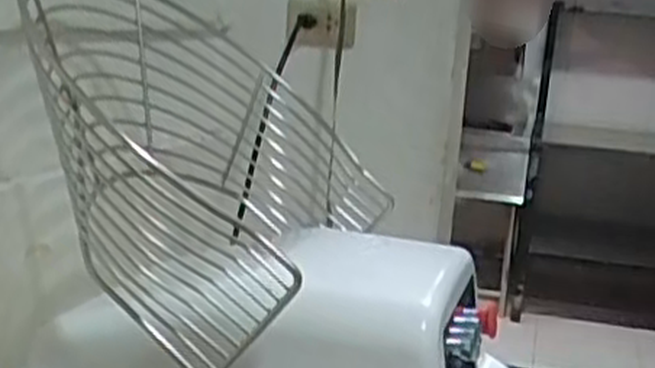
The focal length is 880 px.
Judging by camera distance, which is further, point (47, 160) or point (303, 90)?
point (303, 90)

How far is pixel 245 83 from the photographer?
42.49 inches

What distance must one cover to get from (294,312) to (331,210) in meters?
0.379

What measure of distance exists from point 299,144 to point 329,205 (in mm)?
87

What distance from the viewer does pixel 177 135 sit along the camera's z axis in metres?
1.052

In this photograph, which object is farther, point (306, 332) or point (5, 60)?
point (5, 60)

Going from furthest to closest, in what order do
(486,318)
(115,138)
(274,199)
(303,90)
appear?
1. (303,90)
2. (274,199)
3. (486,318)
4. (115,138)

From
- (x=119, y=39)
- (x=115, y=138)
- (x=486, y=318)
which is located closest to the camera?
(x=115, y=138)

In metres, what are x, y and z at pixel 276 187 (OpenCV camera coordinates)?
(-0.066, 0.005, 1.141)

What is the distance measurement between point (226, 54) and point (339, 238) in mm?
254

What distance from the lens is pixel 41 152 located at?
3.354ft

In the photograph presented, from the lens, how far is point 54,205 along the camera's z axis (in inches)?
40.61

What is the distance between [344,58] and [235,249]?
3.378 ft

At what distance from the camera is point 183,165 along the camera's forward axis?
3.517 feet

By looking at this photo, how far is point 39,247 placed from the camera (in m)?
1.046

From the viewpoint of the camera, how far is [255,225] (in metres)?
1.123

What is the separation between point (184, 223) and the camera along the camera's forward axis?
2.451ft

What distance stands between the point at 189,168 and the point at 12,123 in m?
0.205

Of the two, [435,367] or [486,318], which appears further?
[486,318]

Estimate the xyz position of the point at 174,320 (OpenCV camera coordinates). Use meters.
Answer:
(-0.135, 0.121, 0.789)

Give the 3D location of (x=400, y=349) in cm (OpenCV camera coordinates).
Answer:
(6.6, 15.1, 80.2)

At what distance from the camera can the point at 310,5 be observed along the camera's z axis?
1.608 m

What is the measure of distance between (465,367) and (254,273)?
23.5cm
